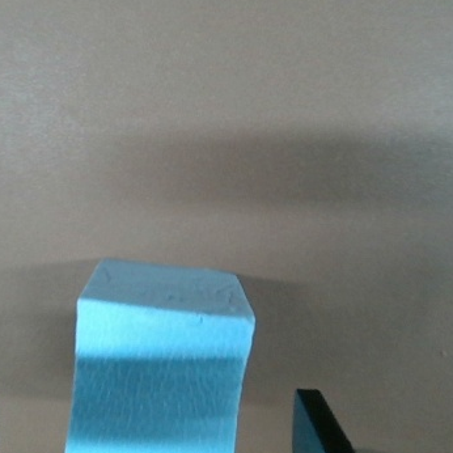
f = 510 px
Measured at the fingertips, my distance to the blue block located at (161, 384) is 0.013 metres.
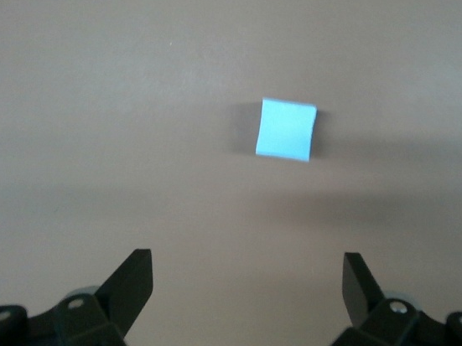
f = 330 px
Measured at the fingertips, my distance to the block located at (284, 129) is 0.209 metres.
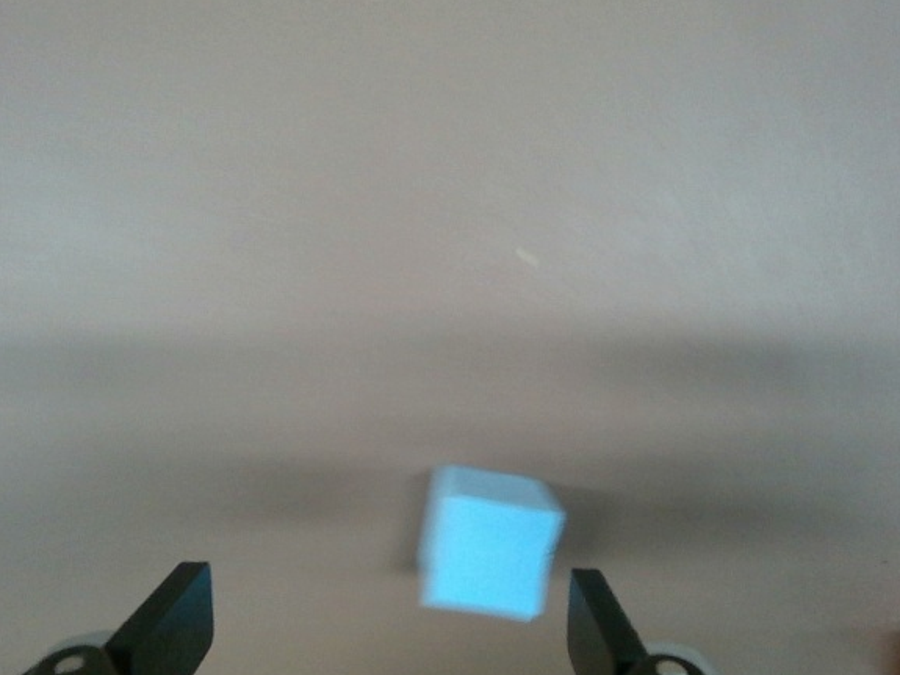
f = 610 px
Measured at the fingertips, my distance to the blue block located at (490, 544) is 0.154 metres.
